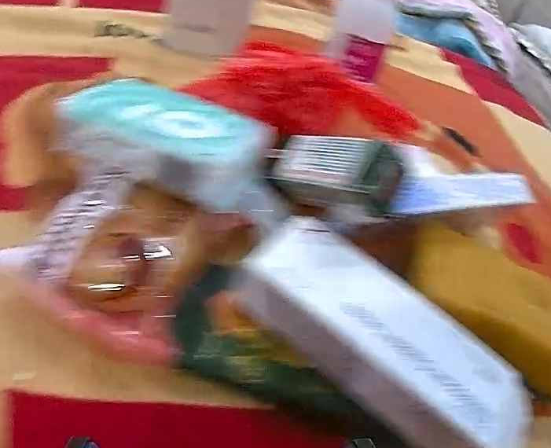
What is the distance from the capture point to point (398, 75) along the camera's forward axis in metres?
0.429

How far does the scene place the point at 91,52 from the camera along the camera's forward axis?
1.018ft

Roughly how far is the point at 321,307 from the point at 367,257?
0.054 meters

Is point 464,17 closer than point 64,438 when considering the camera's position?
No

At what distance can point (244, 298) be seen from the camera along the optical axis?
166mm

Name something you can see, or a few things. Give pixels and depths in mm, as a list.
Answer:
- snack wrapper (109, 260): 156 mm

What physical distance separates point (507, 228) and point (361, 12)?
0.187 meters

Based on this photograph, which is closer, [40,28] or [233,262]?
[233,262]

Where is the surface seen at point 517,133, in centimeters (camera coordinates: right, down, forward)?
(24.0, -10.1, 43.8)

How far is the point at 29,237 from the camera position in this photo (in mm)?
187

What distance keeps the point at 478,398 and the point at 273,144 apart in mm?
143

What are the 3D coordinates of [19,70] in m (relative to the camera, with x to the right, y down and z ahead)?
(-0.160, -0.109, 0.276)

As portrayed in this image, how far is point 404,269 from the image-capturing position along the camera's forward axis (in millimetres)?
207

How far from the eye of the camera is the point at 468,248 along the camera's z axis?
0.219 metres

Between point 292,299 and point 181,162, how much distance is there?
0.063 m

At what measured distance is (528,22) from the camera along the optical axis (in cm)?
154.7

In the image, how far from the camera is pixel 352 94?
24.1cm

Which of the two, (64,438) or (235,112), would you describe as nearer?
(64,438)
